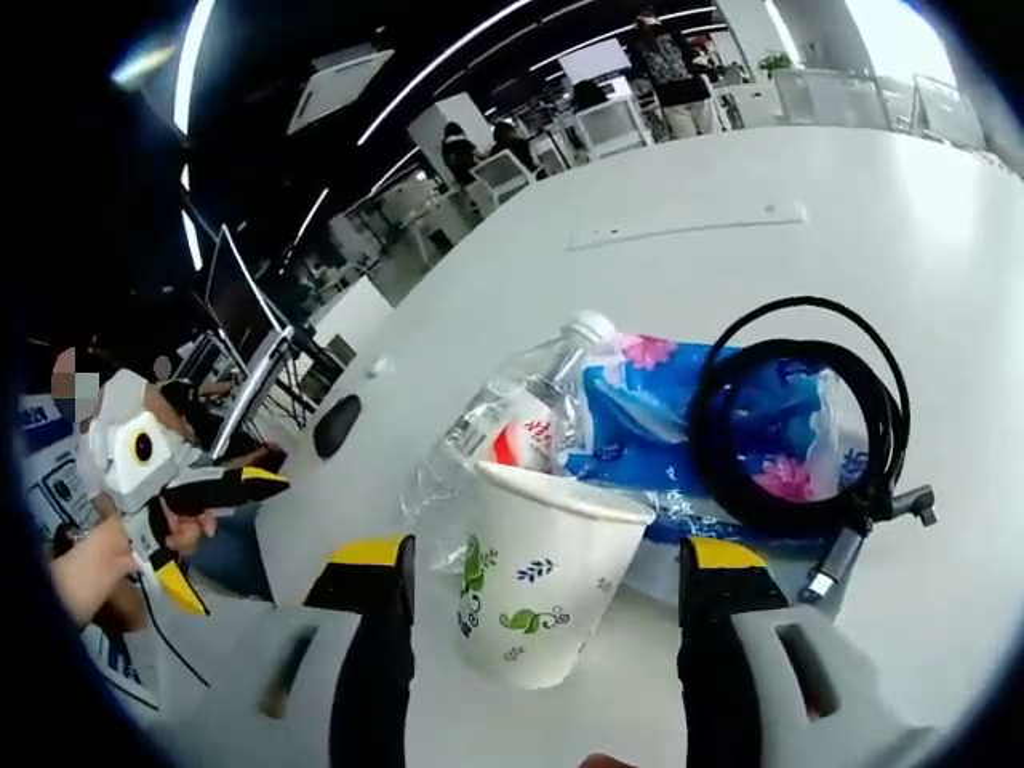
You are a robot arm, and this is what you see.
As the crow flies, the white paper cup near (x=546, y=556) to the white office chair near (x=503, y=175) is 3086 mm.
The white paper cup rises 82 mm from the tabletop.
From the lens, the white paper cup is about 94 mm away.
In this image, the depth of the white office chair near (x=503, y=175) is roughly 2476 mm.
